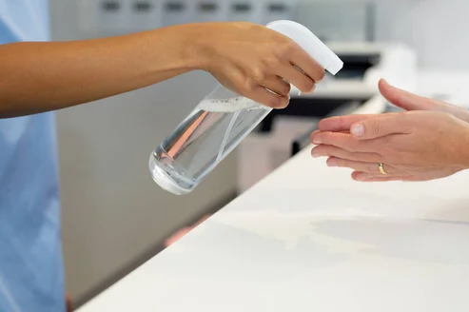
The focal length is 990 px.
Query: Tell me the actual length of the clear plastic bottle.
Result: 230 mm.
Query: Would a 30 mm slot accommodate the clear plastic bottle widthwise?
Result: Nope.
